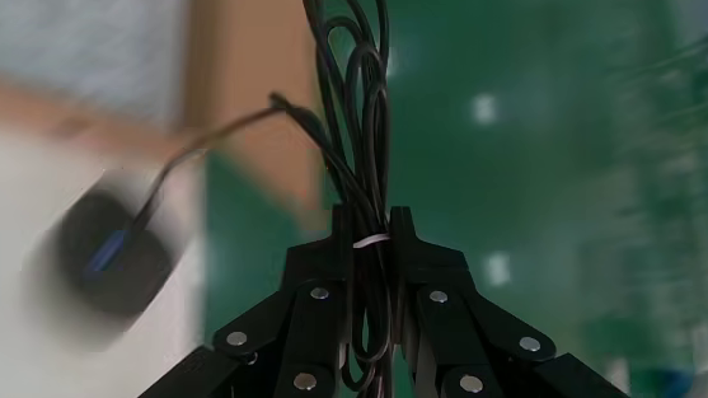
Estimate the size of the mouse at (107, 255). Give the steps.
Physical span ≈ 8.1 cm
Opposite edges: (64, 216), (154, 298)
Span in pixels = √((154 - 64)² + (298 - 216)²) = 122 px
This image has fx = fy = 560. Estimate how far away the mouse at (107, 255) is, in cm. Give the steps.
Depth = focal length · physical span / span in pixels = 560 · 8.1 / 122 = 37.2 cm
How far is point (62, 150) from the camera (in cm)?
36.6
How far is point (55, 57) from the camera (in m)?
0.372
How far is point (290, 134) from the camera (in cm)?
48.6
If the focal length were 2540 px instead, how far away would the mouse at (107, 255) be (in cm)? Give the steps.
Depth = focal length · physical span / span in pixels = 2540 · 8.1 / 122 = 168.6 cm
